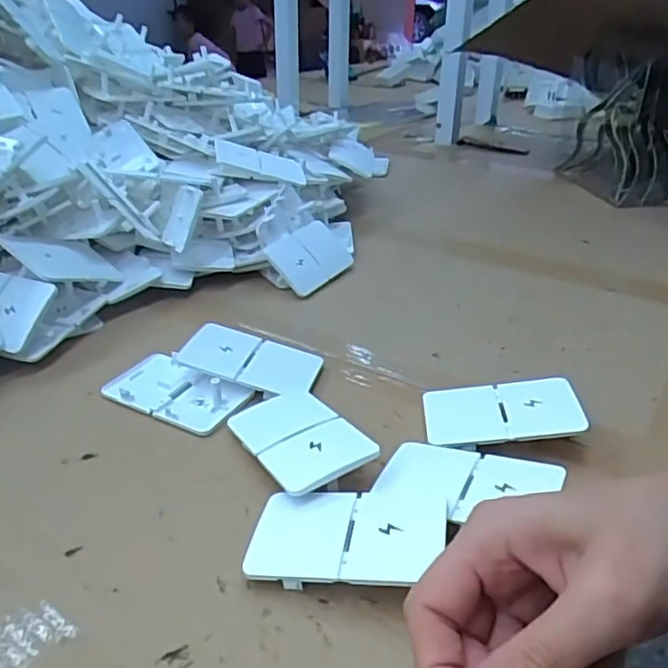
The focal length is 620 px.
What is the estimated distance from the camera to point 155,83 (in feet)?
1.96

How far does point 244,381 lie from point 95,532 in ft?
0.41

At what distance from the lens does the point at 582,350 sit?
44.7 centimetres

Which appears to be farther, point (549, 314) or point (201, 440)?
point (549, 314)

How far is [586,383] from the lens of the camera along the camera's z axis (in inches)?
16.18

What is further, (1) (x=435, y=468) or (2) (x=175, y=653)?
(1) (x=435, y=468)

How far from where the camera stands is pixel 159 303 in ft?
1.63

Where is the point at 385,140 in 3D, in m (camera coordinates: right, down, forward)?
(0.086, -0.322, 1.026)

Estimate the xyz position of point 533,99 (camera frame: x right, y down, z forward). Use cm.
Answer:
(41.7, -48.9, 128.8)

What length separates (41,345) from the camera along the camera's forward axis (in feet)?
1.36

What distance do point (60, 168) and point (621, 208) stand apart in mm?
608

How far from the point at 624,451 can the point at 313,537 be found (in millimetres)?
185

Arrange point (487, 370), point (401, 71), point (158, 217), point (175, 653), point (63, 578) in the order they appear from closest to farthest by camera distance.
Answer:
point (175, 653), point (63, 578), point (487, 370), point (158, 217), point (401, 71)

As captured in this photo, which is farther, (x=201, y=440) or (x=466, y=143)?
(x=466, y=143)

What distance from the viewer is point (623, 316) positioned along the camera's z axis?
0.49 metres

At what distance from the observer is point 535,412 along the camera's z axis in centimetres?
34.9

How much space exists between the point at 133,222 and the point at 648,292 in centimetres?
44.5

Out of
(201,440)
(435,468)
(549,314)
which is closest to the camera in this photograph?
(435,468)

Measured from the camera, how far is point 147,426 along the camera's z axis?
1.207ft

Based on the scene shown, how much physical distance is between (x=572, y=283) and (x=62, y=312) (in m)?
0.43

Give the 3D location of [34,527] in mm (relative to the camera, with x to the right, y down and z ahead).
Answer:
(-146, 94, 301)

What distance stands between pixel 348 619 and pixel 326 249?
1.198ft

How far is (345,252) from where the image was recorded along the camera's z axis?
57.8 cm
